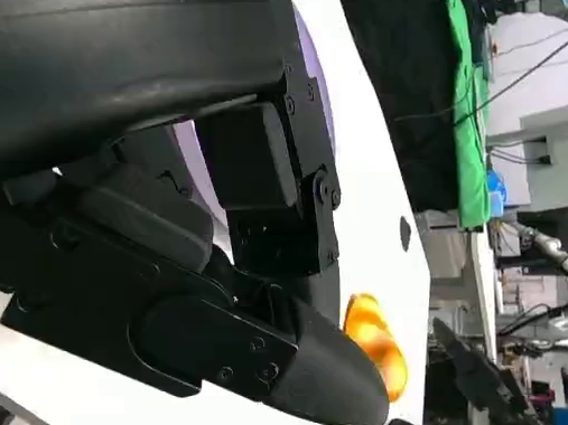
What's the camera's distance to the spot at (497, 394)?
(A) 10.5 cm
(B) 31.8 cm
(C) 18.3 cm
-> B
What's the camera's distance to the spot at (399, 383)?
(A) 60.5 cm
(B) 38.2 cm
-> B
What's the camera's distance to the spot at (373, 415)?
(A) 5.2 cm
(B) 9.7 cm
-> B
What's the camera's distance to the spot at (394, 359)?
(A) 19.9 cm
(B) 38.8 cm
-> B
